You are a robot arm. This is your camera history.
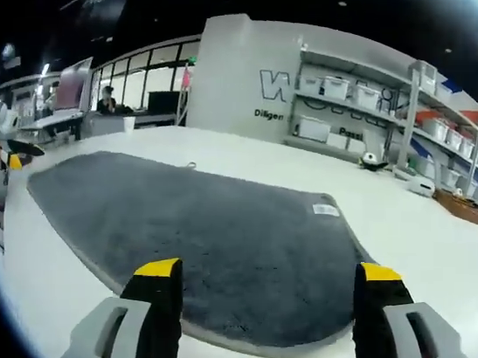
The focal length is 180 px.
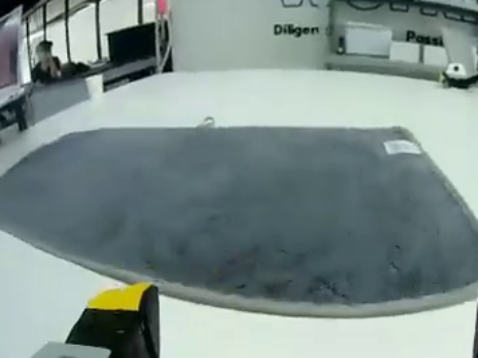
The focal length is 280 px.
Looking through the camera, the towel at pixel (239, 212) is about 0.27m away.
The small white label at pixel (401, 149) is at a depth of 0.35m.
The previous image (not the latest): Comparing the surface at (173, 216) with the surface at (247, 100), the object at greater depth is the surface at (247, 100).
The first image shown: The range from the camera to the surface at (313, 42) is 2.03m.
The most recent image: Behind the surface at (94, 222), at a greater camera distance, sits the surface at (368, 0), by 1.74m.
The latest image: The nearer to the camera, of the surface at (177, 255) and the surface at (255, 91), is the surface at (177, 255).
